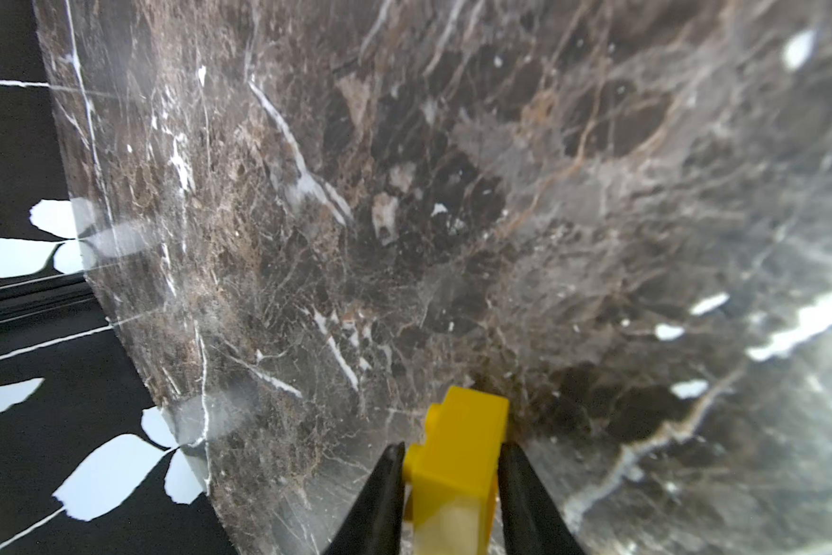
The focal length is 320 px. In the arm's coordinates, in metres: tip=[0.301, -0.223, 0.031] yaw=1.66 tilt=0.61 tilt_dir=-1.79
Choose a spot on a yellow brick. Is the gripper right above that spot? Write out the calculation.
Yellow brick: pixel (457, 472)
Spot straight below the gripper: (447, 456)
Gap right in the picture ≈ 0.010 m
Gap up in the picture ≈ 0.008 m, after correcting for the viewing angle (in raw pixels, the point is below the landing spot)
Picture right, in the arm's axes = (cos(yaw), sin(yaw)) = (cos(1.66), sin(1.66)) = (-0.089, 0.996)
Picture up, in the arm's axes = (-sin(yaw), cos(yaw)) = (-0.996, -0.089)
Move = gap right × picture right + gap up × picture up = 0.010 × (-0.089, 0.996) + 0.008 × (-0.996, -0.089) = (-0.009, 0.009) m
Goal = tip + move = (0.301, -0.223) + (-0.009, 0.009) = (0.292, -0.214) m
Distance to move = √((-0.009)² + 0.009²) = 0.013 m
Lined up (within 0.02 m)? 0.013 < 0.02, so yes
